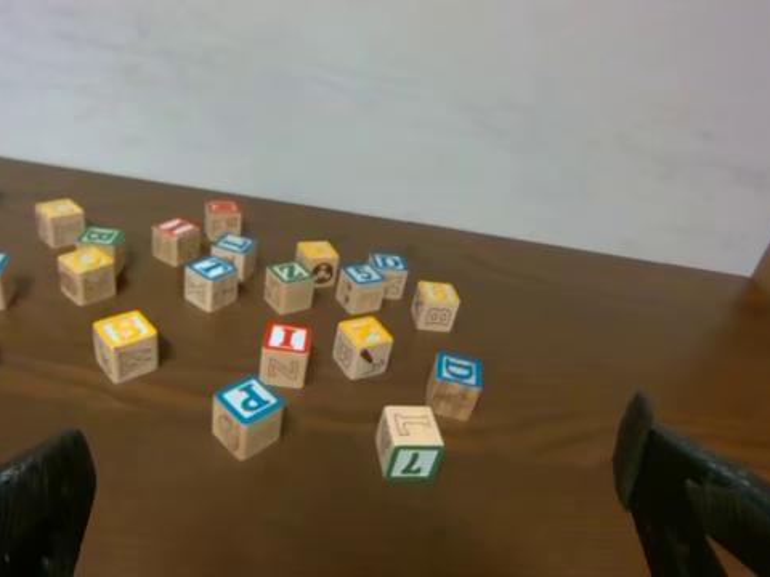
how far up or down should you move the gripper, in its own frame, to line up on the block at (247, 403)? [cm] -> 11.0 cm down
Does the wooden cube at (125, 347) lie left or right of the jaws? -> left
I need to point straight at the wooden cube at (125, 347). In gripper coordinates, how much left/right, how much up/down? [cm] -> 13.8 cm left, then 9.4 cm down
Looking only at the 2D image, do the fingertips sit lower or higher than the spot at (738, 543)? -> higher
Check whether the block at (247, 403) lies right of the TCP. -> no
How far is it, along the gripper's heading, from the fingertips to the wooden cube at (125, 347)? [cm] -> approximately 20.0 cm
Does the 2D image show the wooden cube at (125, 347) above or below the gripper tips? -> above
